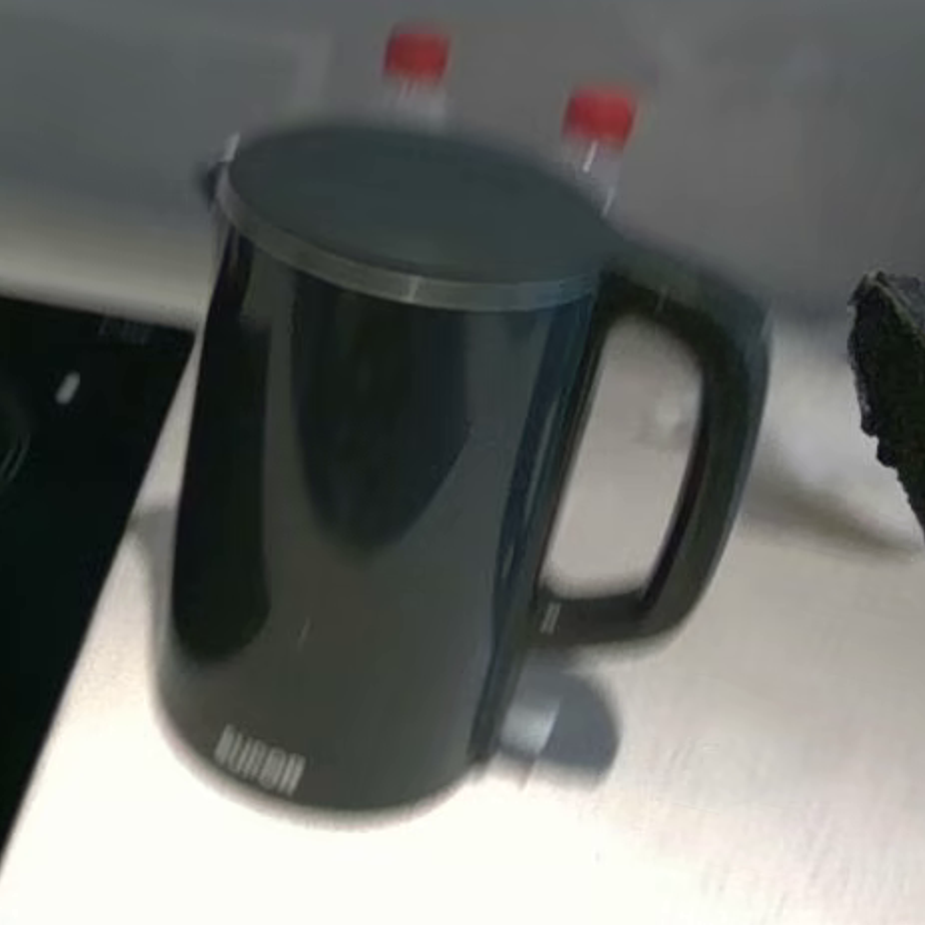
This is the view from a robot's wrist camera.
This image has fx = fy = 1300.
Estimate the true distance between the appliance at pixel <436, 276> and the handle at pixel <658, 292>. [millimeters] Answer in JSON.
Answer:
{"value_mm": 74}
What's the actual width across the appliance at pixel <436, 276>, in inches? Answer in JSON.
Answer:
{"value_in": 7.0}
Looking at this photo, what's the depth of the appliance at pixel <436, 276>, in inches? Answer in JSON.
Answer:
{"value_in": 14.6}
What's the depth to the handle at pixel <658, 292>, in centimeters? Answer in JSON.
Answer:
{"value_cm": 39.4}
